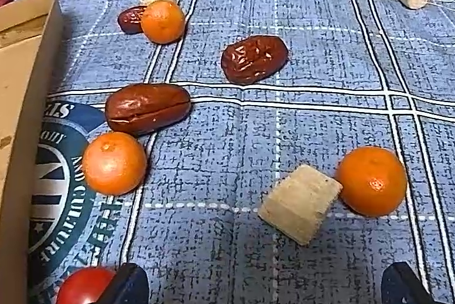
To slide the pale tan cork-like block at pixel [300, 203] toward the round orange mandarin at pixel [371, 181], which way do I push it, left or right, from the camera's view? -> right
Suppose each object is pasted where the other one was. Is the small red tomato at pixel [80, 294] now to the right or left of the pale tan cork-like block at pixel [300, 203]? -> right
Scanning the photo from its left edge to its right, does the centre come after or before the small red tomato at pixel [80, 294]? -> after
